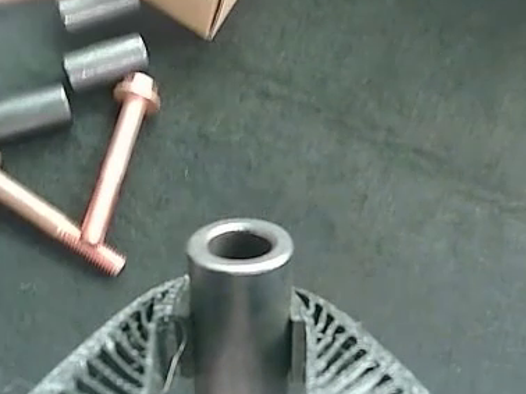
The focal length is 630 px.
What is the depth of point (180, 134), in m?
0.310
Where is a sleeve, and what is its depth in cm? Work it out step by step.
Pixel: (241, 343)
Endpoints: (188, 322), (292, 326)
Span in the image = √((292 − 188)² + (326 − 322)²) = 104 px
Physical span ≈ 2.0 cm
Distance = focal length × physical span ÷ span in the image = 630 × 2.0 ÷ 104 = 12.1 cm
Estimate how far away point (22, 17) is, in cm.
30.8
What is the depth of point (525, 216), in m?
0.338
